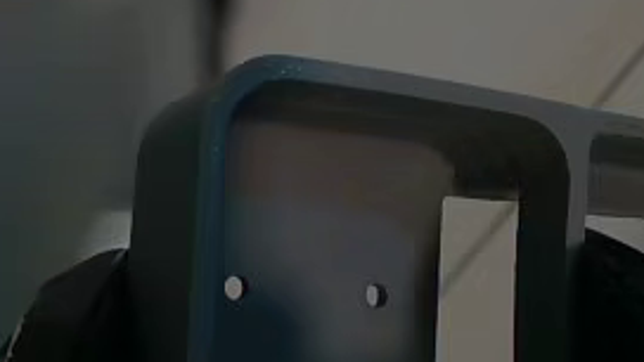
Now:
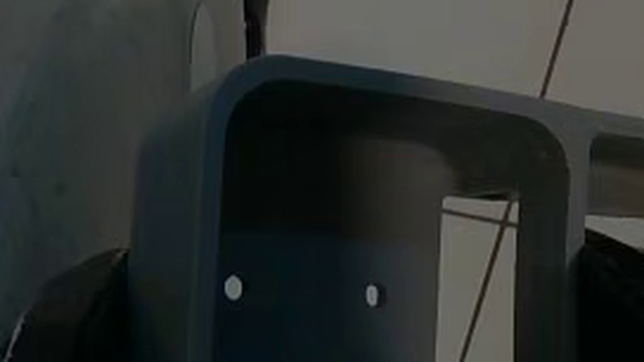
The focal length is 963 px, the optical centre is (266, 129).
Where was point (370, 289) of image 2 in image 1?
moved
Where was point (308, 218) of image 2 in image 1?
moved
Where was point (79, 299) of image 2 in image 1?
on the gripper
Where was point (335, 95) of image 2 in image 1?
on the gripper
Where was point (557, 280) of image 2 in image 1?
on the gripper
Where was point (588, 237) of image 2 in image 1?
on the gripper
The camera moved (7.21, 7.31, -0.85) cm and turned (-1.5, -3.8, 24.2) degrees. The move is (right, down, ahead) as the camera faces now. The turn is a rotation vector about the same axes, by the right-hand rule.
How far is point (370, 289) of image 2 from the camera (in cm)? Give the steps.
Match in image 1: it moved, so can't triangulate
Depth by eye ≈ 11.9 cm
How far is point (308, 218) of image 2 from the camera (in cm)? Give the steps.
Match in image 1: it moved, so can't triangulate
Depth by eye ≈ 11.5 cm
